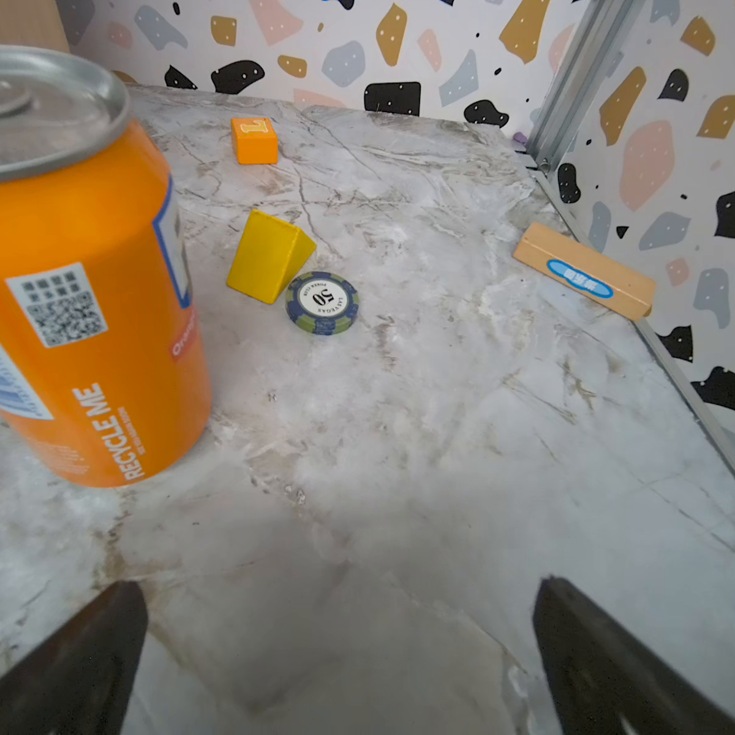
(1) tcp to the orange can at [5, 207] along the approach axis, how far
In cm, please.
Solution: 1.6 centimetres
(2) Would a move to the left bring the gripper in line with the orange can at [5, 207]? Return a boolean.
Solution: True
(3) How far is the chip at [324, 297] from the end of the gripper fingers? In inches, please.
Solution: 6.2 inches
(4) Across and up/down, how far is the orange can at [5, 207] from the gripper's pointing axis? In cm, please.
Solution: Left by 6.2 centimetres; up by 7.8 centimetres
